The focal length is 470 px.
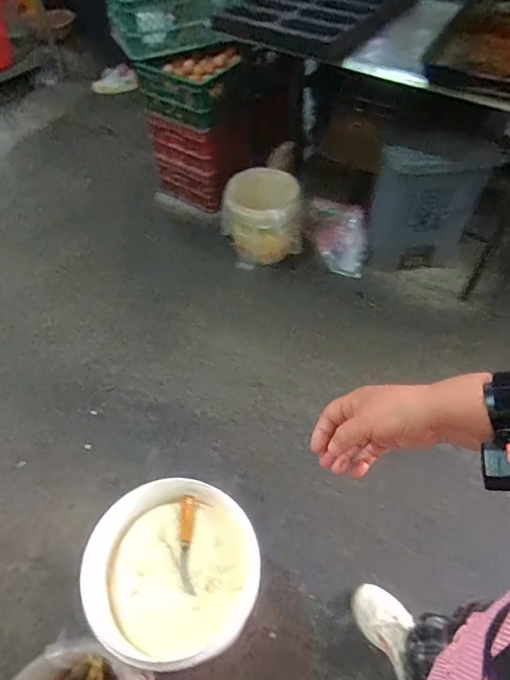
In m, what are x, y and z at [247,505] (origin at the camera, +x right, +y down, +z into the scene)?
(-0.021, 0.447, 1.259)

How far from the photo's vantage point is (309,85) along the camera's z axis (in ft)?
4.67

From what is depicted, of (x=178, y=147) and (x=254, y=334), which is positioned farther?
(x=178, y=147)

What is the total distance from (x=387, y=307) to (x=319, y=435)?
1.36 m

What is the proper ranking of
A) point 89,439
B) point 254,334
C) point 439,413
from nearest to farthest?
1. point 439,413
2. point 89,439
3. point 254,334

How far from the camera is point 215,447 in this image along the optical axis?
1343 millimetres

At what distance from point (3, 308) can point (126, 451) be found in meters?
0.81

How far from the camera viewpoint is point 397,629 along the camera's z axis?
973 millimetres

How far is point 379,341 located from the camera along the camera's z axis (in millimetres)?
1766

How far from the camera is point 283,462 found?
4.349 ft

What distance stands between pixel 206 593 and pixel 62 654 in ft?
0.92

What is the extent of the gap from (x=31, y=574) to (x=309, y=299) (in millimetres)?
1207

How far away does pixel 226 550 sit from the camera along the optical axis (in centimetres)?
92.0

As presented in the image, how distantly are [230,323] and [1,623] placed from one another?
1.06 metres

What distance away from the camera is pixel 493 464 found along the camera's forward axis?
36.6cm

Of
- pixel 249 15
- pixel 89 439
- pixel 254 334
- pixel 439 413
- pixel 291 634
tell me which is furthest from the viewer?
pixel 254 334

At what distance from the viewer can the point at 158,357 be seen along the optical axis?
5.105 ft

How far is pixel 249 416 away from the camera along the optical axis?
1.40 m

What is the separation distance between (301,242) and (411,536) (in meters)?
1.05

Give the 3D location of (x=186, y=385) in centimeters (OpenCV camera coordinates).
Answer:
(-21.6, 14.3, 147.2)

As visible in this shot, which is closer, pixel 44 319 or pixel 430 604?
pixel 430 604

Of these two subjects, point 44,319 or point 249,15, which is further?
point 44,319

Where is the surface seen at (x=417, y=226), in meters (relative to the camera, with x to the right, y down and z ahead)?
(0.606, -0.422, 1.731)
